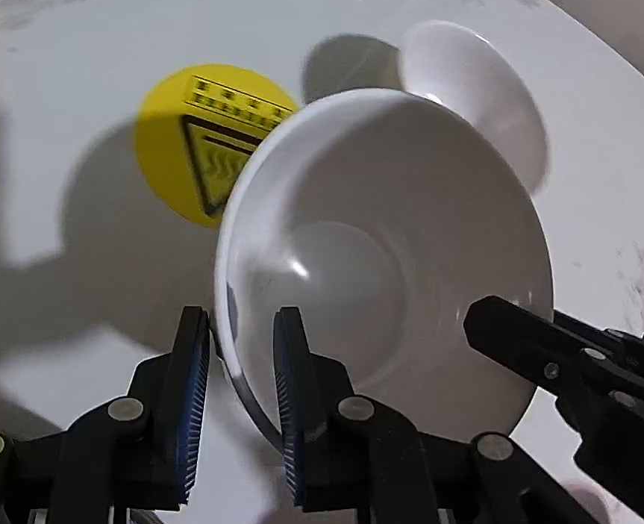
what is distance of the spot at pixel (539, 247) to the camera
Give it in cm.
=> Maybe 14.8 cm.
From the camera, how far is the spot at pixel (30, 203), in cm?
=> 17.8 cm, roughly.
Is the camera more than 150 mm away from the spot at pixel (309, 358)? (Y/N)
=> N
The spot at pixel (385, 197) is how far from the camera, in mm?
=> 167 mm from the camera.
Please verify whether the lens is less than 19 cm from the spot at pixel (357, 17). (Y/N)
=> N
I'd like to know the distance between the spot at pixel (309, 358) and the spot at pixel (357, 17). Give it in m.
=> I'd say 0.279 m.
